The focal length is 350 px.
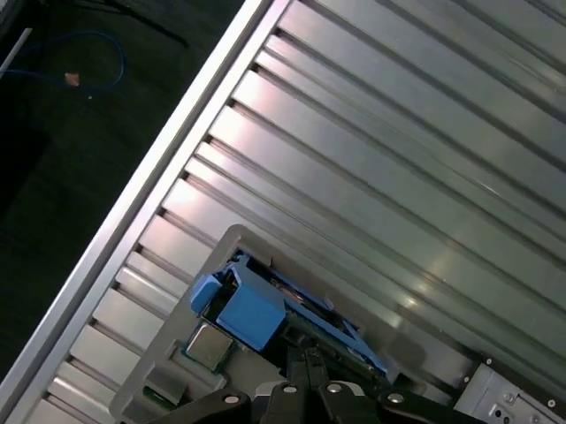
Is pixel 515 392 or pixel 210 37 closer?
pixel 515 392

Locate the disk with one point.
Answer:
(252,314)

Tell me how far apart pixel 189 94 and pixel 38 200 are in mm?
1063

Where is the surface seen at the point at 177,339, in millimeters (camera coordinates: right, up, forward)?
(-94, -110, 310)

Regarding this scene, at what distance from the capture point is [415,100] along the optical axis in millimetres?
325

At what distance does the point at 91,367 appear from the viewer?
1.047ft

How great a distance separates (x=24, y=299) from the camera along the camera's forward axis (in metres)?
1.119

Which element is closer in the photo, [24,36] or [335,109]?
[335,109]

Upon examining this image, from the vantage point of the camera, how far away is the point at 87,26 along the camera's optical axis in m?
1.125

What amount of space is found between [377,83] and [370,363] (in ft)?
0.805

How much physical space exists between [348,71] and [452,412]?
0.971ft

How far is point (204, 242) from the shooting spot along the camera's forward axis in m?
0.321

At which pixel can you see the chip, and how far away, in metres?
[208, 346], 0.300 metres

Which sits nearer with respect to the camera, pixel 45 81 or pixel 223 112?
pixel 223 112

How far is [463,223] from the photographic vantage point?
326 mm

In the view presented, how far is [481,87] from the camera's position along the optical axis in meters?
0.326

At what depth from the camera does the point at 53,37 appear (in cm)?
111.8

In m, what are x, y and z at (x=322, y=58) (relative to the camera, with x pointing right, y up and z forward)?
(0.037, 0.147, 0.325)

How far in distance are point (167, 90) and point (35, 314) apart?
846 millimetres

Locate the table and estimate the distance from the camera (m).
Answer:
[398,176], 0.325 m
